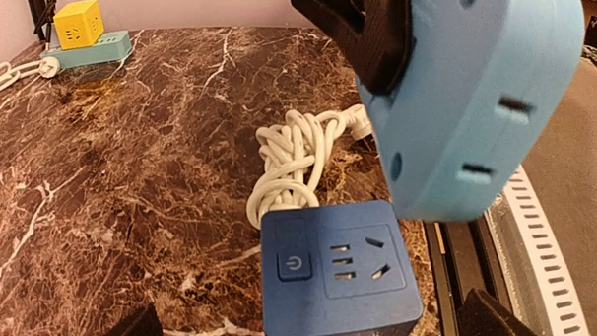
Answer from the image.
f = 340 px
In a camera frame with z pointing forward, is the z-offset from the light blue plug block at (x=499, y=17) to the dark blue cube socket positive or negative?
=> Positive
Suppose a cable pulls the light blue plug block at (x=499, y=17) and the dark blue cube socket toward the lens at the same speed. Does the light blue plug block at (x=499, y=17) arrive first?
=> Yes
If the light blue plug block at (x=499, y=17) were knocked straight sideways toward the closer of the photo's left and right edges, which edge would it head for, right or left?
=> Right
